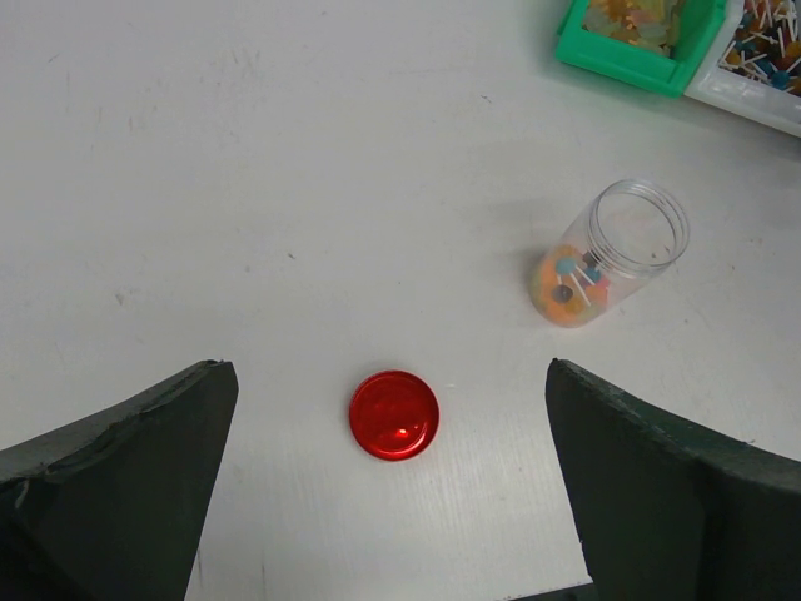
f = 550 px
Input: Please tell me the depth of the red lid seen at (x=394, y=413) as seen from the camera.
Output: 397 mm
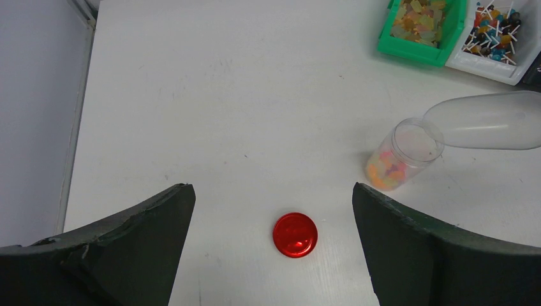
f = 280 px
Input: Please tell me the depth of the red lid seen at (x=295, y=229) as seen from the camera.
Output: 401 mm
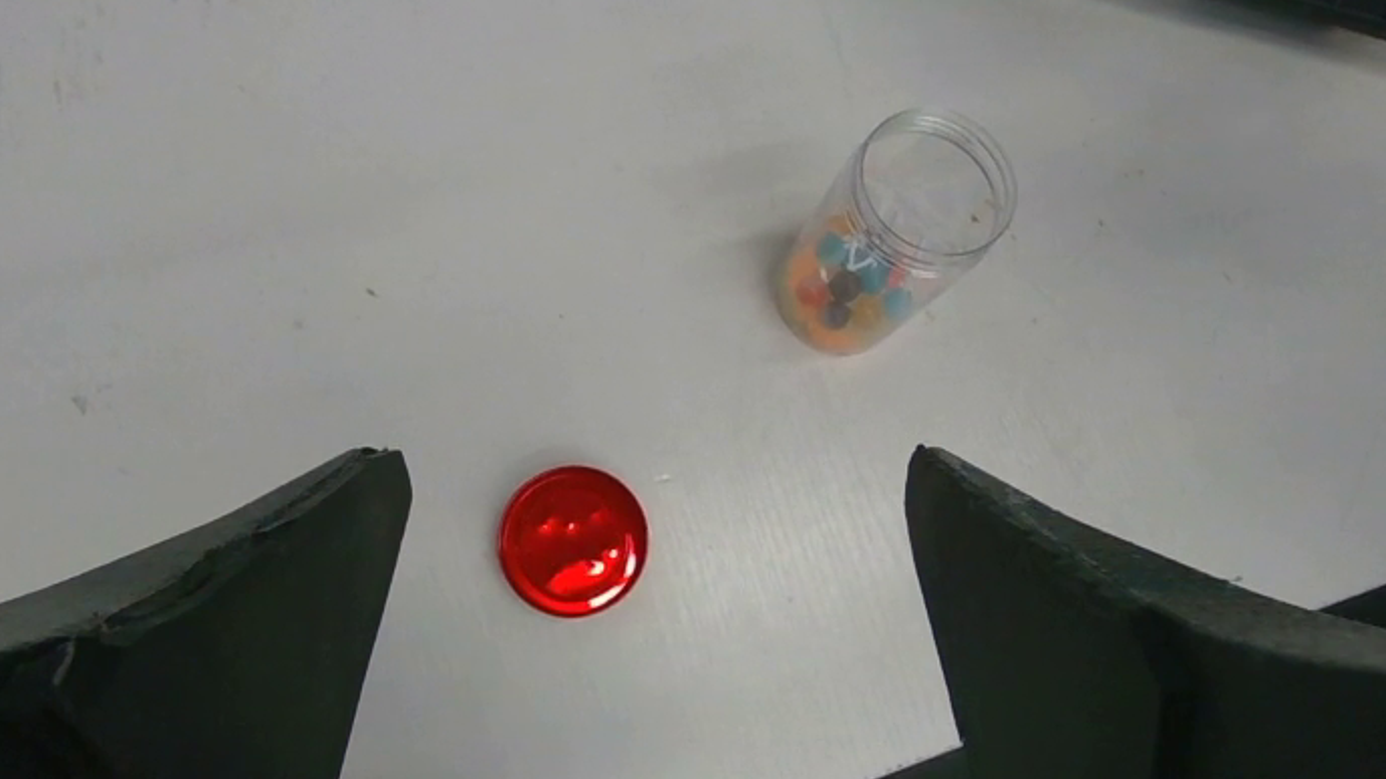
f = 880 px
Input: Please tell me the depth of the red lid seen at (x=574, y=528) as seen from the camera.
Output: 384 mm
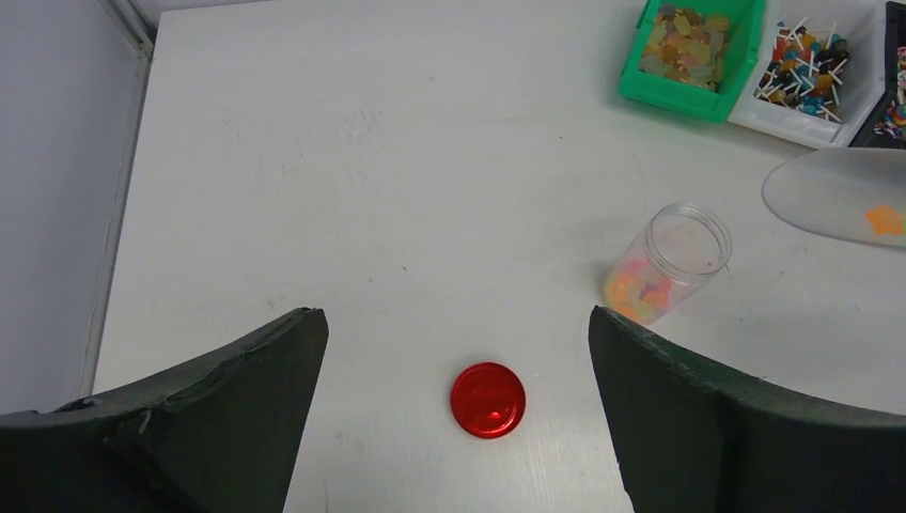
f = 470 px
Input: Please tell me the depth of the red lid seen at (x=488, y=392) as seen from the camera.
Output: 404 mm
